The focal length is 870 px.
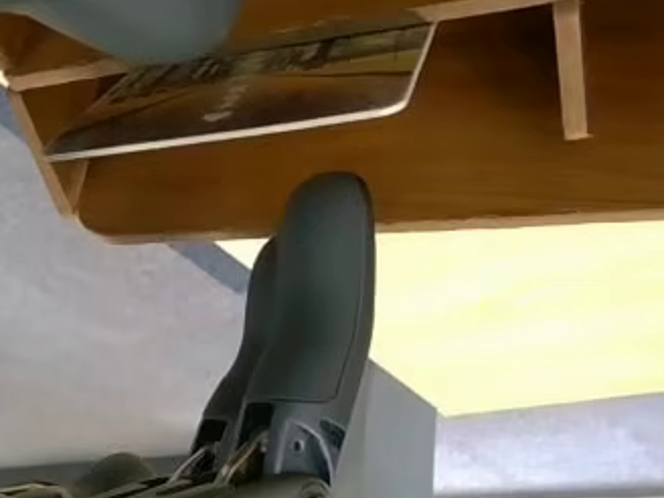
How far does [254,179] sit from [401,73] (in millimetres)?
50

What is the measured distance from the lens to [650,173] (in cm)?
14.9

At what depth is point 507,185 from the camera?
0.506 feet

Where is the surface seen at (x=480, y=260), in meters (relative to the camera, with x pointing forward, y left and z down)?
(0.448, -0.073, 0.006)

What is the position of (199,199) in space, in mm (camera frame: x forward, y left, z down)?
(169, 26, -10)

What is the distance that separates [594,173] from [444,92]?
0.108ft

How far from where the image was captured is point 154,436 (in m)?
3.40

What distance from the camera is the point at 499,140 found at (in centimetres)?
15.9

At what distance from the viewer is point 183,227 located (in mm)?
166

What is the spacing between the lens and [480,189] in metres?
0.15

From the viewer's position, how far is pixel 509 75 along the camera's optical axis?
0.17 meters

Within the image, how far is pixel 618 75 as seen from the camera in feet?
0.53

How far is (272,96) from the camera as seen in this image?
5.08 inches

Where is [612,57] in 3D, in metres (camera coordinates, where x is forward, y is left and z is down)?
(0.163, -0.049, -0.034)
